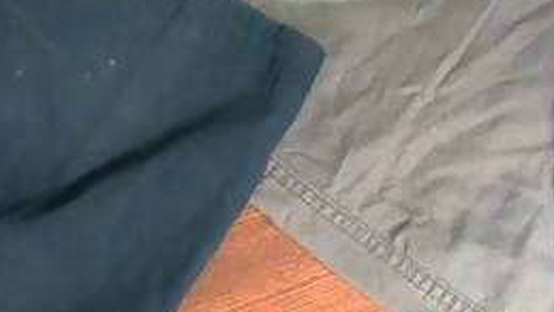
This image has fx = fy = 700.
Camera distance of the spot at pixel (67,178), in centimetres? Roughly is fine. approx. 38 cm
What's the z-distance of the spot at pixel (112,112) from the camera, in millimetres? approx. 384 mm
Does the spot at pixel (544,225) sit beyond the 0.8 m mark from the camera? no
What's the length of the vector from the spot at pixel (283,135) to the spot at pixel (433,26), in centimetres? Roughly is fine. approx. 10 cm
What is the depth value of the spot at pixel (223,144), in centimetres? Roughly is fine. approx. 38 cm
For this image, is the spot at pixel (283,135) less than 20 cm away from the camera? no
